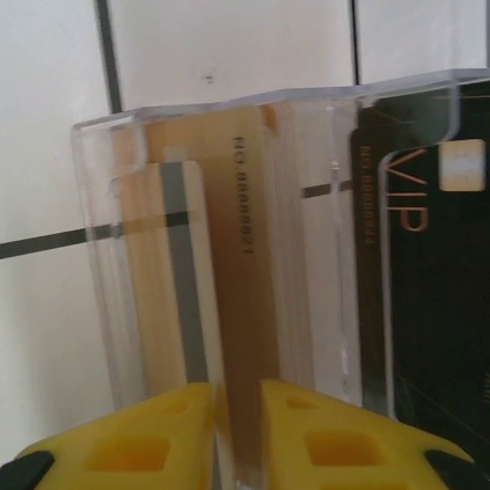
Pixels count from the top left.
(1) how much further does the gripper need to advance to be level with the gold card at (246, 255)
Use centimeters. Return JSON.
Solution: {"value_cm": 1.4}
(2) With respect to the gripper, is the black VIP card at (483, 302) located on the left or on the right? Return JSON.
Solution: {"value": "right"}
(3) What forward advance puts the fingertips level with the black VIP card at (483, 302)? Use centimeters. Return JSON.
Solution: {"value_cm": 1.5}
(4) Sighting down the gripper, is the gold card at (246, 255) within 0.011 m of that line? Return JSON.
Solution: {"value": false}
